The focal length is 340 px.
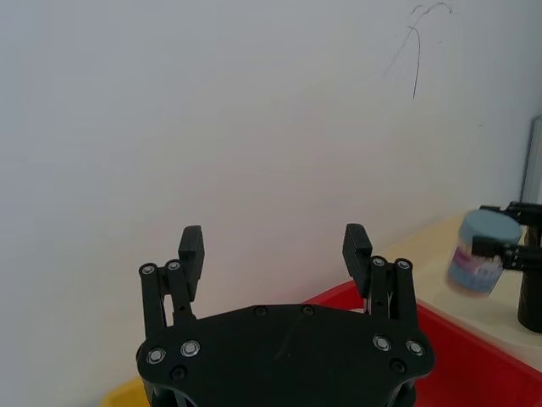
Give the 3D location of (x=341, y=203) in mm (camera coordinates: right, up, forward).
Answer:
(107, -7, 516)

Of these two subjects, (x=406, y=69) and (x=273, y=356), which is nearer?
(x=273, y=356)

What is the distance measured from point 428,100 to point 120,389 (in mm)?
604

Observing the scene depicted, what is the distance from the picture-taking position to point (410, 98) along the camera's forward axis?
0.550 meters

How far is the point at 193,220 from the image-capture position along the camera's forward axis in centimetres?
38.6

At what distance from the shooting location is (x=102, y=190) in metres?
0.328

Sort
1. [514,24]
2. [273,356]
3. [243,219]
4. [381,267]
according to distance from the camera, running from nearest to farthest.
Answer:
[273,356] < [381,267] < [243,219] < [514,24]

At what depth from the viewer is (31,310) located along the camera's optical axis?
0.318 meters

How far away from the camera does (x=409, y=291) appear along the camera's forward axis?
0.148 m

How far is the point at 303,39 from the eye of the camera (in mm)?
417

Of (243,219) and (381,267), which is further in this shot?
(243,219)

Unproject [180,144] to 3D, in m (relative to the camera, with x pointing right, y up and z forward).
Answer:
(-0.100, 0.058, 0.362)

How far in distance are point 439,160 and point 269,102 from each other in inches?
15.46

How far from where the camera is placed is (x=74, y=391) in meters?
0.360

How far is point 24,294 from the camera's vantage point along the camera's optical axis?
312mm

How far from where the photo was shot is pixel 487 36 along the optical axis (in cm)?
62.1

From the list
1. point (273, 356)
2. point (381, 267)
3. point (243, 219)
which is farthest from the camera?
point (243, 219)

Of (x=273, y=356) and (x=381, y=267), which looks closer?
(x=273, y=356)

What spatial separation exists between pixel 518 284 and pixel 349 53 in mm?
474

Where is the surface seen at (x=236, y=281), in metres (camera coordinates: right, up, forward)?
(-0.047, -0.108, 0.437)

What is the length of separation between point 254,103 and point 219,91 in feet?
0.151

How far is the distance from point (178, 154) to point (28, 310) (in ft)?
0.682

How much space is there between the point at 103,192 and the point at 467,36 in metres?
0.645
